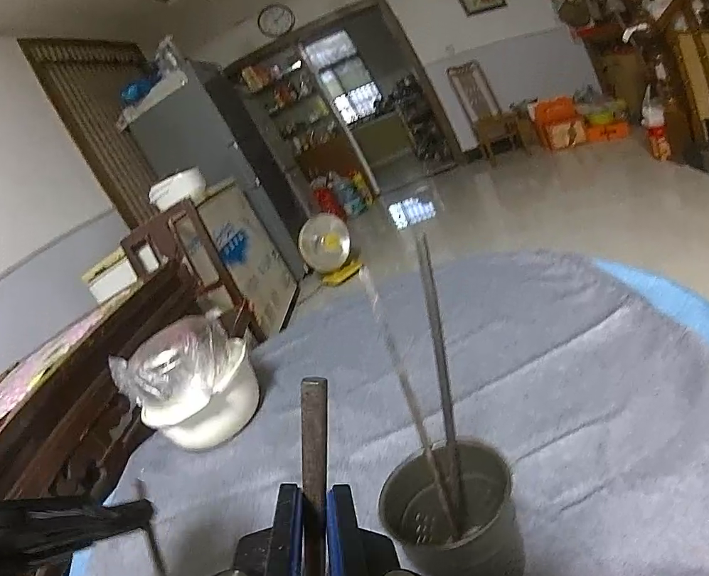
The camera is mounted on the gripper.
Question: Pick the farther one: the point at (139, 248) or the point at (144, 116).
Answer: point at (144, 116)

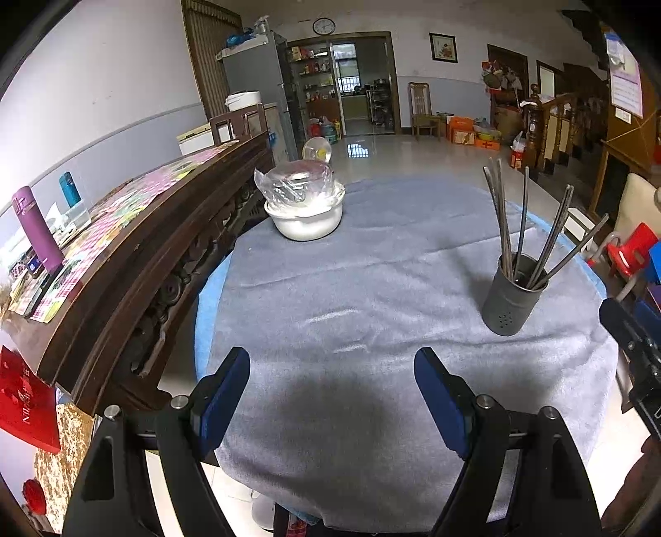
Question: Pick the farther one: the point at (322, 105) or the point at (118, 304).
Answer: point at (322, 105)

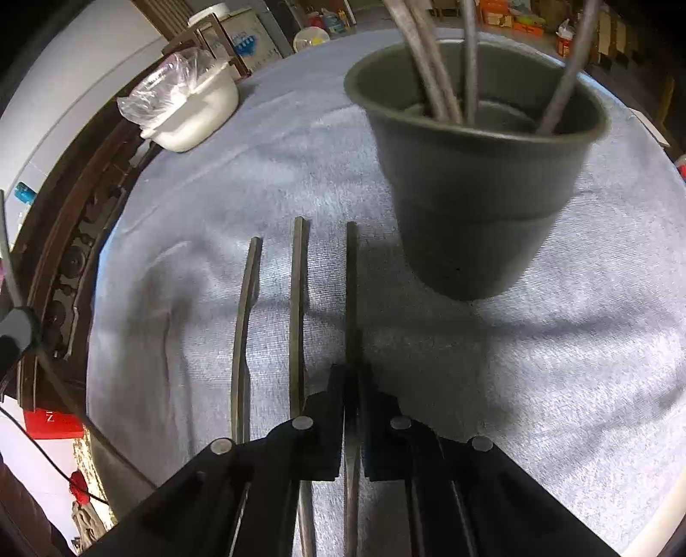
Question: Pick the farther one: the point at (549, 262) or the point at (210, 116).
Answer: point at (210, 116)

